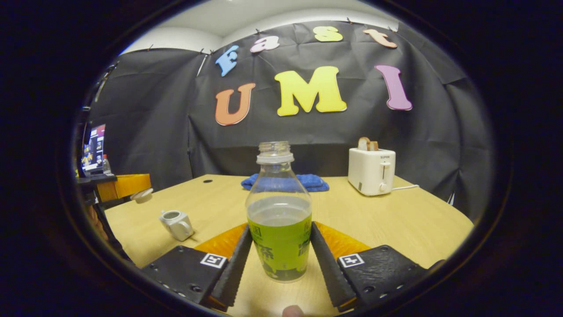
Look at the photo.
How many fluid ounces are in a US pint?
16 fluid ounces
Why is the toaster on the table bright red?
The toaster is actually white or cream, not red.
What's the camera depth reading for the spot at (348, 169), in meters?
0.585 metres
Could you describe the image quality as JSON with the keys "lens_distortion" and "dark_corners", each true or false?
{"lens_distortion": true, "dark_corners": true}
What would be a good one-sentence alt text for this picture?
A fisheye view of a gripper's two black jaws around a clear bottle on a light wooden table, with colorful letters on a black backdrop behind.
